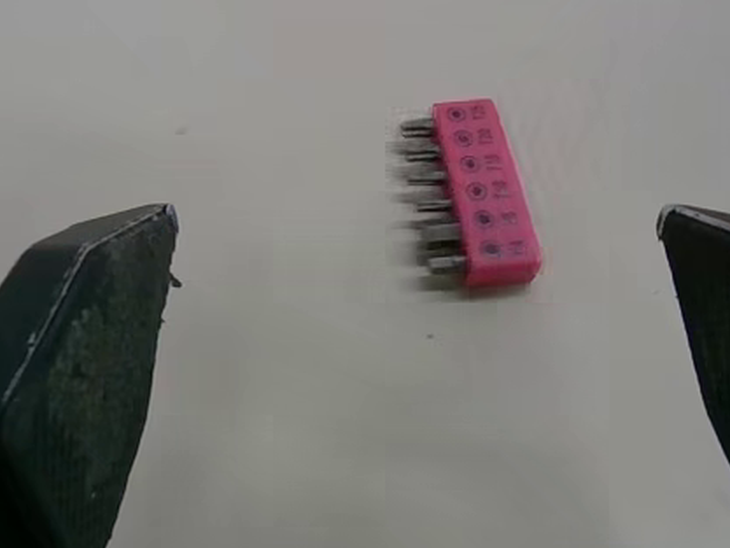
- Along the viewing direction, how far away is the point at column 333, row 419 in cm?
- 12.5 cm
- Along the viewing direction, how far away is the point at column 461, row 91 in cm?
- 18.2 cm
- Along the viewing direction, how far away is the point at column 452, row 247 in cm?
- 15.2 cm
- Along the viewing direction, how far away is the point at column 107, row 309 in cm?
- 7.3 cm
- Along the viewing direction, how far away is the point at column 307, row 380 in cm?
- 13.0 cm
- Along the viewing direction, how far away is the point at column 137, row 403 in cm?
- 8.2 cm
- Estimate depth: the point at column 676, row 261. Give it in cm.
- 9.4 cm
